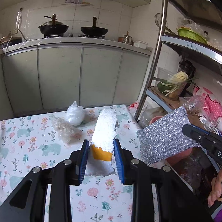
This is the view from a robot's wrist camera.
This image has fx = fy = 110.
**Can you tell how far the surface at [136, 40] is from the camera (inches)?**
~47.2 inches.

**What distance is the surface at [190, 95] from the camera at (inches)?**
~26.9 inches.

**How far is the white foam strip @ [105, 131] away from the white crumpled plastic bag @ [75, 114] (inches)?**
~8.0 inches.

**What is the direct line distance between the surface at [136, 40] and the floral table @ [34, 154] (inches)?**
~62.6 inches.

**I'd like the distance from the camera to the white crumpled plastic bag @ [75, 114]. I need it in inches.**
~11.9 inches.

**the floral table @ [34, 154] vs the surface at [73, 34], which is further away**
The surface at [73, 34].

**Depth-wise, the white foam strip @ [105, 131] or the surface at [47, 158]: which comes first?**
The white foam strip @ [105, 131].

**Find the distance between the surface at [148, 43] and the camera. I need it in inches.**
~40.8 inches.

